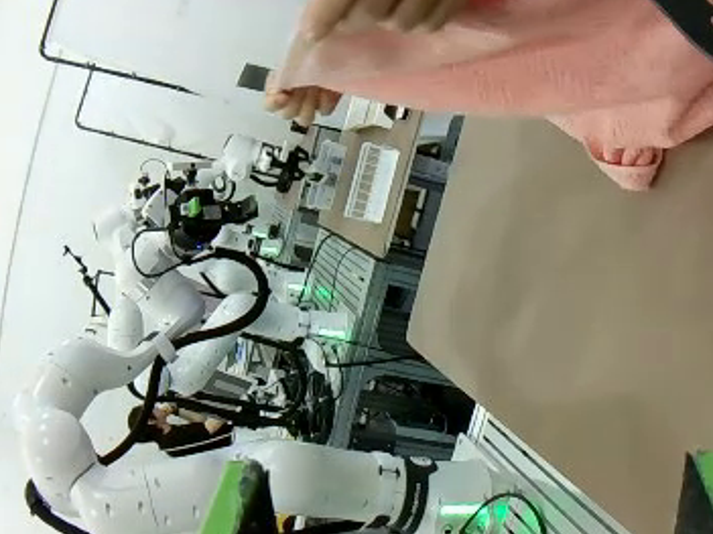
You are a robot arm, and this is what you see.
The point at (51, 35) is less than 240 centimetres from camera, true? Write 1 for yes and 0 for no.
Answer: 0
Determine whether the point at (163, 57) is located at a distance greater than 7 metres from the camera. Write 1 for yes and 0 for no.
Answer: 0
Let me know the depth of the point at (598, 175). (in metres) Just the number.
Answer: 0.788
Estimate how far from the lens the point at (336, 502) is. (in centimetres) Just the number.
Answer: 103.5
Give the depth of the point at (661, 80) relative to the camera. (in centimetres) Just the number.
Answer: 57.0
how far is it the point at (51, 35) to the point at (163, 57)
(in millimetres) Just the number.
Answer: 681
